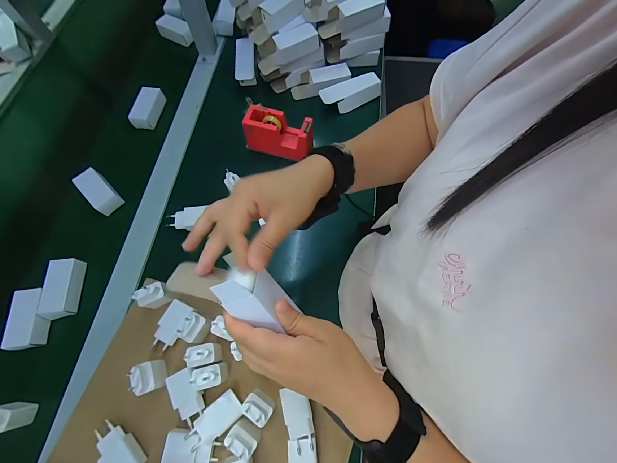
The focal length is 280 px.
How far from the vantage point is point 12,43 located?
667mm

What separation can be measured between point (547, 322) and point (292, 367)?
0.534 ft

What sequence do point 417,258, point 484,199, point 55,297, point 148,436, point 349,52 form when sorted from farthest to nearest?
point 349,52, point 55,297, point 148,436, point 417,258, point 484,199

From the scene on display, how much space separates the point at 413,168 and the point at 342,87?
374 millimetres

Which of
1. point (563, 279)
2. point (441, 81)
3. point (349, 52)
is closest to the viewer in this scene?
point (563, 279)

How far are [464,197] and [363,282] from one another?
0.185m

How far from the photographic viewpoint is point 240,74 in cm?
61.6

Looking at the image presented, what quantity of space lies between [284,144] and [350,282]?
31.6 centimetres

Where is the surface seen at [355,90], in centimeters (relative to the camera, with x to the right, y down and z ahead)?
(10.1, -30.6, 60.4)

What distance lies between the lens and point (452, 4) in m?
1.216

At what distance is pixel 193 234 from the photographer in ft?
0.863

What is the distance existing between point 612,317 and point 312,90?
0.627m

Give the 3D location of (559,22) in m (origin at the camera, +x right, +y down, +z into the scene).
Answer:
(0.135, -0.112, 0.150)

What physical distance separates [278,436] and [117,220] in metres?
0.595

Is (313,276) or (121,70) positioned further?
(121,70)

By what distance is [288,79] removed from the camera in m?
0.632

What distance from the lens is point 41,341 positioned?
0.450m

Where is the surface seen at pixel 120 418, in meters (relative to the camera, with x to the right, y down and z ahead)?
(-0.271, 0.270, 0.402)

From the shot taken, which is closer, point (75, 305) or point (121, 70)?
point (75, 305)

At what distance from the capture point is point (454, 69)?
262mm

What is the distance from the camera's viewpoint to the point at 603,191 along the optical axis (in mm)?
129

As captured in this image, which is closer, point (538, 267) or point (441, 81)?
point (538, 267)

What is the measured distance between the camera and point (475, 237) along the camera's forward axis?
17.7 cm
